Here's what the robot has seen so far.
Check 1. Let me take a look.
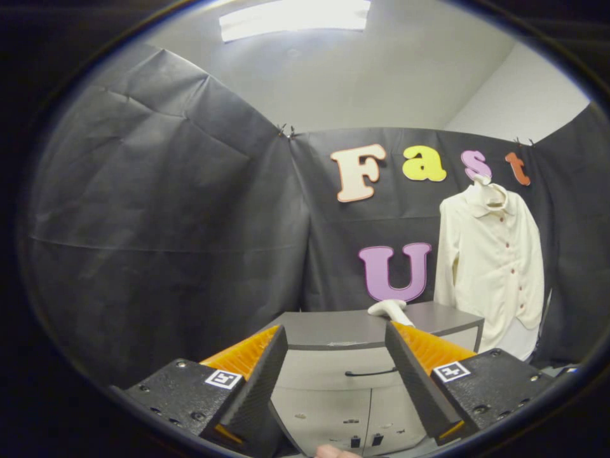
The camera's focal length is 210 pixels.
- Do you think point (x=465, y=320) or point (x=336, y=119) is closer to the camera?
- Looks like point (x=465, y=320).
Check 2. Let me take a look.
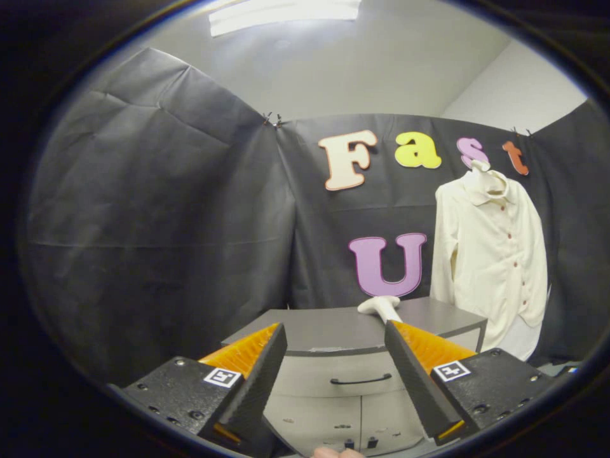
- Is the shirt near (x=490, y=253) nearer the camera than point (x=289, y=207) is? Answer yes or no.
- yes
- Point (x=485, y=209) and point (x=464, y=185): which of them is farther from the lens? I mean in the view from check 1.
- The farther one is point (x=464, y=185).
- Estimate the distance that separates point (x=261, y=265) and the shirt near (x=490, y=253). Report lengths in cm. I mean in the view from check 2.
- It comes to 71 centimeters.
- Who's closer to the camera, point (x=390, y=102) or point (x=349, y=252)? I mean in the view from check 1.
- Point (x=349, y=252) sits closer.
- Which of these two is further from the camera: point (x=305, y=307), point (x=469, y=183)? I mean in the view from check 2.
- Point (x=305, y=307) sits farther back.
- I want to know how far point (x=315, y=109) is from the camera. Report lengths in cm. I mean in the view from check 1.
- 205 centimeters, roughly.
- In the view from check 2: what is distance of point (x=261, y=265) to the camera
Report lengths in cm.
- I'd estimate 66 centimeters.
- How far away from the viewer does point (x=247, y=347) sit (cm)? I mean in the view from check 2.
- Estimated at 11 centimeters.
